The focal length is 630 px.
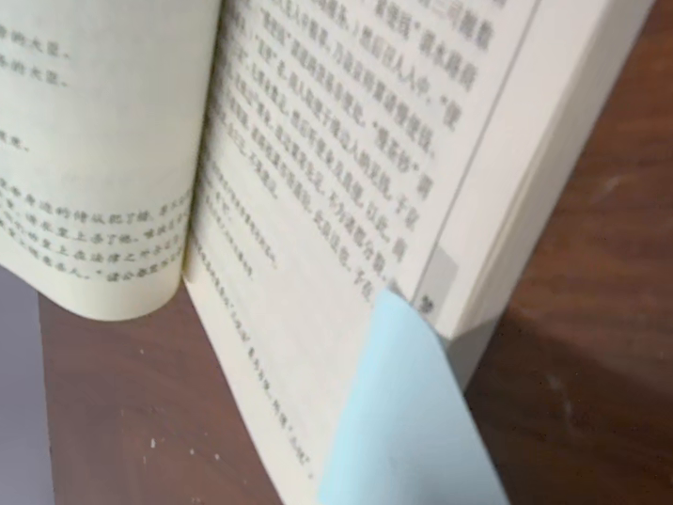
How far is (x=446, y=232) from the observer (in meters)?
0.099

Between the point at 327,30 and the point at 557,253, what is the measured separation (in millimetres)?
60

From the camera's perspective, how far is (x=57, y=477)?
514 millimetres

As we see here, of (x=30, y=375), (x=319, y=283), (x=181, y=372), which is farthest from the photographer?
(x=30, y=375)

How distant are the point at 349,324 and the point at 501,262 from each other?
0.040 metres

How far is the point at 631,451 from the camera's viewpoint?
0.268ft

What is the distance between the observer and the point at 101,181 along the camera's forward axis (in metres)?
0.161

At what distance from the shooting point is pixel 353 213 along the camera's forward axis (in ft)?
0.392

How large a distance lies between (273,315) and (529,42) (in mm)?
91

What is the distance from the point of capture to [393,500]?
10.8 cm

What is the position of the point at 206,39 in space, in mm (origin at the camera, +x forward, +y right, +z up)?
(151, -30, 46)

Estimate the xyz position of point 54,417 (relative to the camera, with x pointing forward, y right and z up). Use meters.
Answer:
(0.502, -0.218, -0.121)

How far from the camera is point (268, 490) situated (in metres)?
0.175

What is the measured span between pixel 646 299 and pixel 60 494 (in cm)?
53.4

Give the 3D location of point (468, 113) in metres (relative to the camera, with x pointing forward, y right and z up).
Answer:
(0.093, 0.020, 0.019)

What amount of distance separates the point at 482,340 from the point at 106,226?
0.365 feet

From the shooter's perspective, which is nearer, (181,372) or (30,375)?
(181,372)

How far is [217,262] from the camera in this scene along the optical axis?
0.595ft

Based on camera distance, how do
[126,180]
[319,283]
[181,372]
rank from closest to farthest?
[319,283], [126,180], [181,372]

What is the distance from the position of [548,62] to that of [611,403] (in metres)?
0.043

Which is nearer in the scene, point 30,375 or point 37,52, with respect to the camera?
point 37,52

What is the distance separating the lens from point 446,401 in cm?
9.7

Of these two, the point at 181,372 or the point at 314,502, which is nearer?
the point at 314,502
